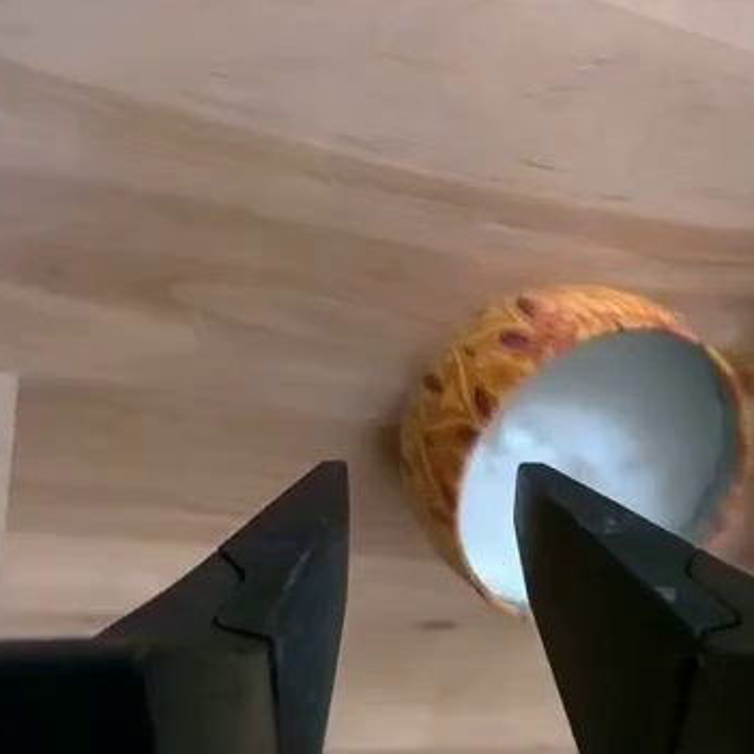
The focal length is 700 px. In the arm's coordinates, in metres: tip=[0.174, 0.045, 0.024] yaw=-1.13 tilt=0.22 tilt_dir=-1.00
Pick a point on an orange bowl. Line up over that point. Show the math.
Orange bowl: pixel (581, 445)
Where the gripper would land: (382, 384)
Offset right in the image ≈ 0.034 m
Offset up in the image ≈ -0.005 m
Image right, in the arm's axes = (cos(yaw), sin(yaw)) = (cos(-1.13), sin(-1.13)) = (0.427, -0.904)
Image up, in the arm's axes = (-sin(yaw), cos(yaw)) = (0.904, 0.427)
Move = offset right * image right + offset up * image up = 0.034 * (0.427, -0.904) + (-0.005) * (0.904, 0.427) = (0.010, -0.033) m
Goal = tip + move = (0.174, 0.045) + (0.010, -0.033) = (0.184, 0.012) m
Distance to move = sqrt(0.010^2 + (-0.033)^2) = 0.034 m
Lined up already (within 0.02 m)? 0.034 >= 0.02, so no
